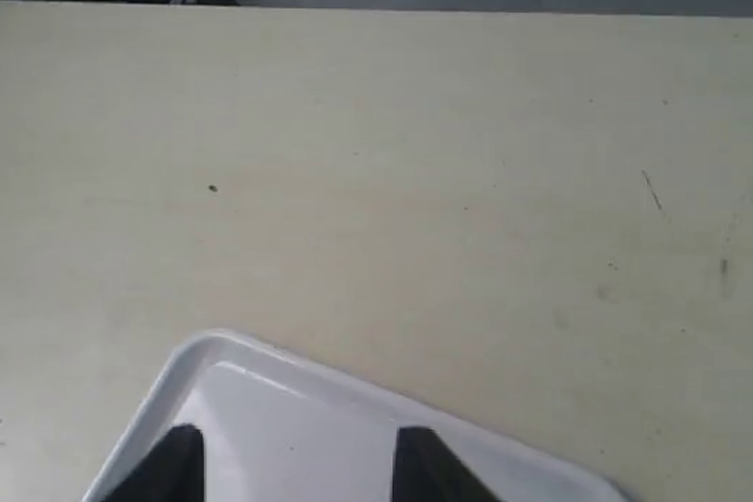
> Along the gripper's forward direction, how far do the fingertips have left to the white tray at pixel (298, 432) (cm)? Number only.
21.6
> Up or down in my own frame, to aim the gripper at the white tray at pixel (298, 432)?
down
